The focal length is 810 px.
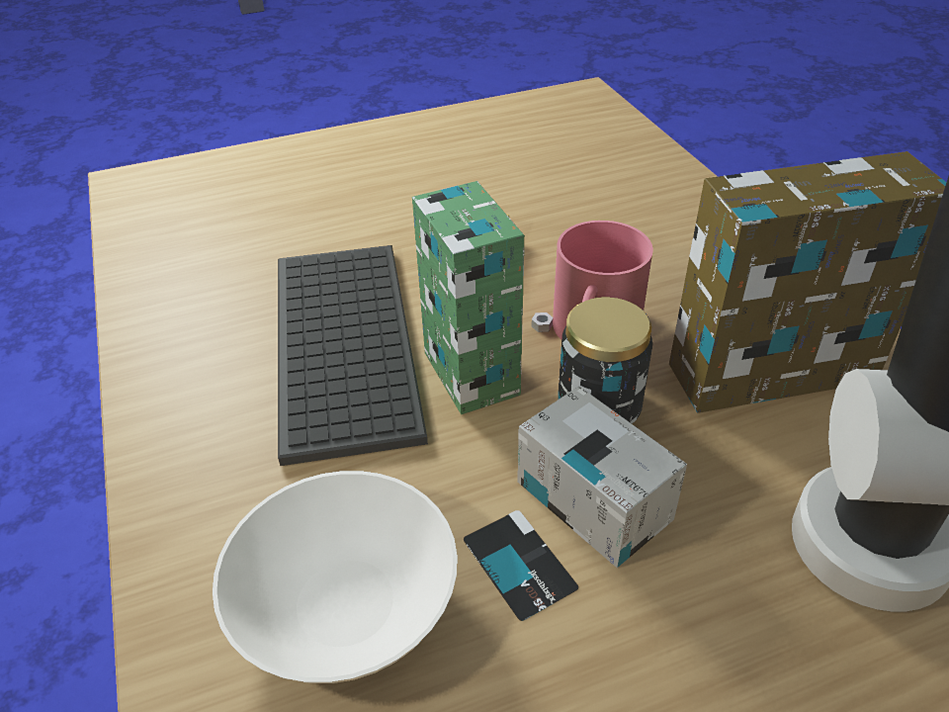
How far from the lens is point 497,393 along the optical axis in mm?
754

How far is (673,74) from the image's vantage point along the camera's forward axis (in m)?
2.88

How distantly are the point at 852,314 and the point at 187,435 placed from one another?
0.60 metres

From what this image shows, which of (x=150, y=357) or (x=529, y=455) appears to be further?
(x=150, y=357)

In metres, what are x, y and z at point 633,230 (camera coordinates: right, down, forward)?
(0.156, -0.123, 0.802)

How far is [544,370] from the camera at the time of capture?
0.80 meters

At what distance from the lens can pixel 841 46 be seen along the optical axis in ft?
9.95

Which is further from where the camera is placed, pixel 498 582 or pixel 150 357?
pixel 150 357

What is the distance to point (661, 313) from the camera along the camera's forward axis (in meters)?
0.85

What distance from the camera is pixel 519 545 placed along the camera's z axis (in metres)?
0.65

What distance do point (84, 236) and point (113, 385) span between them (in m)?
1.61

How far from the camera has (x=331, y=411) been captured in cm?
73.6

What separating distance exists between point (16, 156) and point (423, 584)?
2507 mm

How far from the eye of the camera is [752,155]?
8.023 ft

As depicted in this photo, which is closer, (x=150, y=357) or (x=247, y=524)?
(x=247, y=524)

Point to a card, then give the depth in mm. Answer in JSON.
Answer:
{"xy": [520, 565], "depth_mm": 632}

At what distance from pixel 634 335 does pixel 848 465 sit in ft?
0.64

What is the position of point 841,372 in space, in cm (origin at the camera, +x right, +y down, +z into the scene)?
(34.0, 1.5, 75.3)

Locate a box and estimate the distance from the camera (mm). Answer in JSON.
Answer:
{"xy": [471, 294], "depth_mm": 664}
